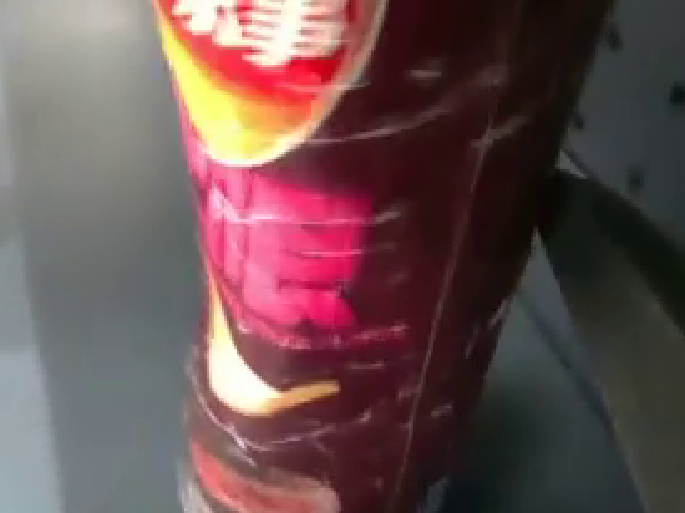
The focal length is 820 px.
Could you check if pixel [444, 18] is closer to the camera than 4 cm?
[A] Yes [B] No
B
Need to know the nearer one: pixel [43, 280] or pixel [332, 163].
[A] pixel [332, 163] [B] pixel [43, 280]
A
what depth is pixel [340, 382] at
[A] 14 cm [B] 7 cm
A
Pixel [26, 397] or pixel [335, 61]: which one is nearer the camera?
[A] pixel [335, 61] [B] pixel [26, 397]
A
